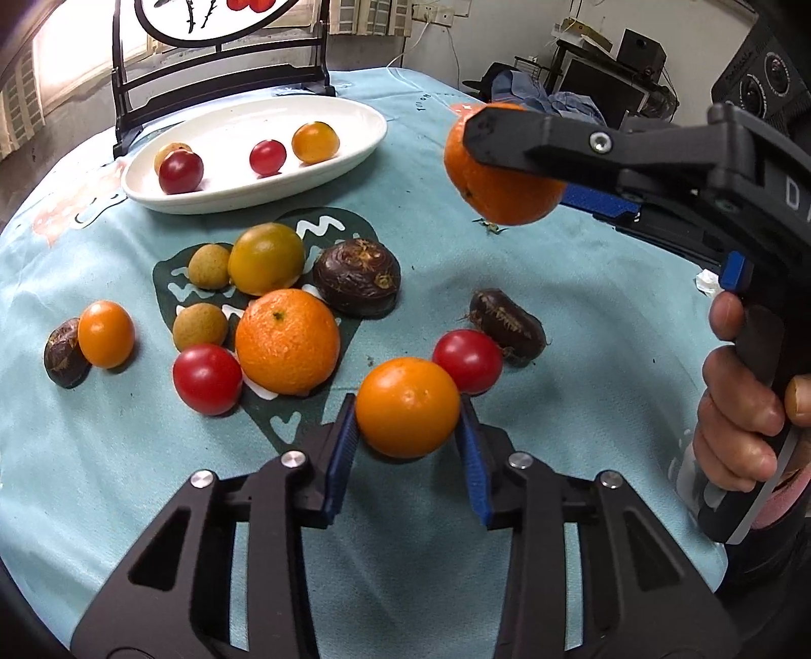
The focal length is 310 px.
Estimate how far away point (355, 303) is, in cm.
14.4
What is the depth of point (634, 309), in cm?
18.9
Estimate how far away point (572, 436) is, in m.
0.129
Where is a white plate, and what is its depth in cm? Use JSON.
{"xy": [223, 136], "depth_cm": 26.7}
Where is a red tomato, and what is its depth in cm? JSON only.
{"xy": [471, 358], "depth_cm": 12.6}
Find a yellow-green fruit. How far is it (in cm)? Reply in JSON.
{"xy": [201, 323], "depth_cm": 11.8}
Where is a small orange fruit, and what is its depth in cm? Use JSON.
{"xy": [406, 406], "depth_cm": 9.6}
